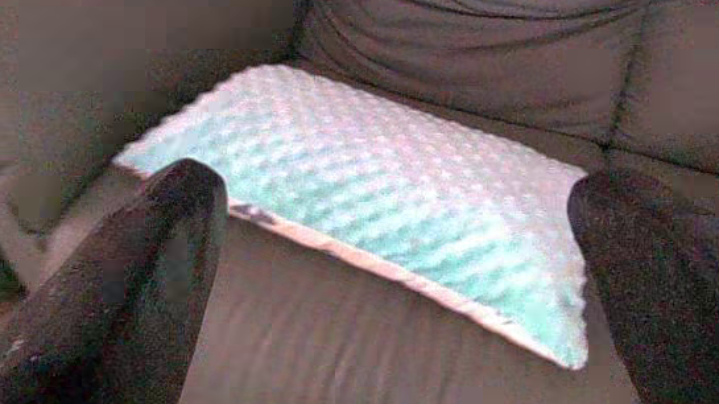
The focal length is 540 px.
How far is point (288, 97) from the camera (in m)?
0.543
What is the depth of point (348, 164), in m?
0.477
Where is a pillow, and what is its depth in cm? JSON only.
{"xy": [428, 201], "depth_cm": 45.1}
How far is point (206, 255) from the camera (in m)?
0.090
